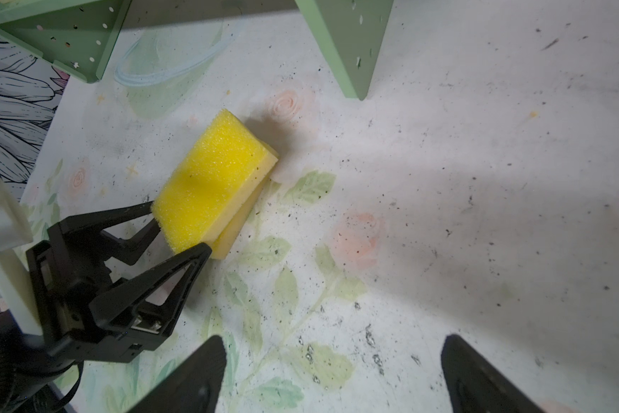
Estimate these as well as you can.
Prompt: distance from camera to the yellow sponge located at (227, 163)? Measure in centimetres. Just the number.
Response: 20.4

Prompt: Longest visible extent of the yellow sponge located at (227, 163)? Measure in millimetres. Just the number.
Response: 116

